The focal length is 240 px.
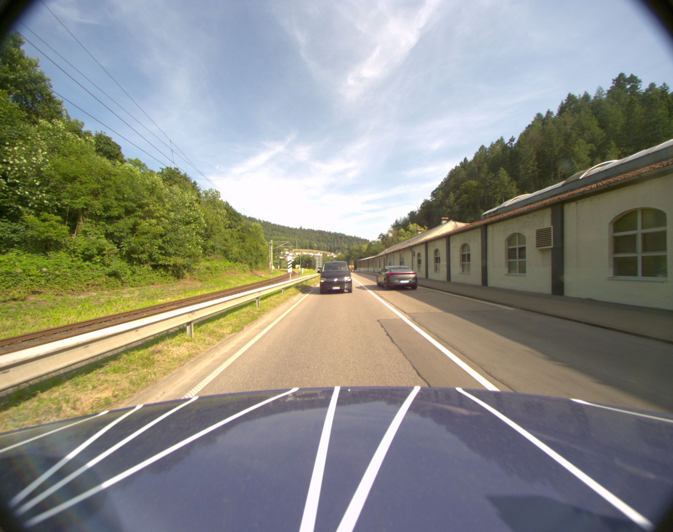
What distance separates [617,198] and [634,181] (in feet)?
2.96

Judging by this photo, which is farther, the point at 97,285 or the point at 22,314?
the point at 97,285

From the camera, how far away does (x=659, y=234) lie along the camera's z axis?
7.02m

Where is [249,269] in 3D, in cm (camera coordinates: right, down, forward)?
(-1958, 13, 5259)

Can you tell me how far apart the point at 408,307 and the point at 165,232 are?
23.1 m

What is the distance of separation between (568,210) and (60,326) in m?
21.3

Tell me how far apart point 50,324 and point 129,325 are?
22.5 feet

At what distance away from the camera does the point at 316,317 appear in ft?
26.4

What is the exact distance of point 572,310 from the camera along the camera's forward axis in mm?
7702

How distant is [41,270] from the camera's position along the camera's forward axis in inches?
499

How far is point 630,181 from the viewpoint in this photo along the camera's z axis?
7921 mm

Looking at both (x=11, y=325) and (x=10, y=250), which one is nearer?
(x=11, y=325)

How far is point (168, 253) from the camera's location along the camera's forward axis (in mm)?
22873

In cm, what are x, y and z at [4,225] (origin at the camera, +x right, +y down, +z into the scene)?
(-2005, -257, 1422)

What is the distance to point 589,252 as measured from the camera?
8.63 m

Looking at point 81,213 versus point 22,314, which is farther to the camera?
point 81,213

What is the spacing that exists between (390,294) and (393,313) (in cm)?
561

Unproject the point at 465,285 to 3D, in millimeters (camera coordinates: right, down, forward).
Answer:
(9186, 1240, 16955)

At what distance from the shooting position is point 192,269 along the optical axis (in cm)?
2822

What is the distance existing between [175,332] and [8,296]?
14444mm

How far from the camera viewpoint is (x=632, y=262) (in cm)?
747

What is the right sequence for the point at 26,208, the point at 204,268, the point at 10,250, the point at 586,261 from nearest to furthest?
the point at 586,261
the point at 10,250
the point at 26,208
the point at 204,268

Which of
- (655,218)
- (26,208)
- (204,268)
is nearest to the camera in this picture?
(655,218)
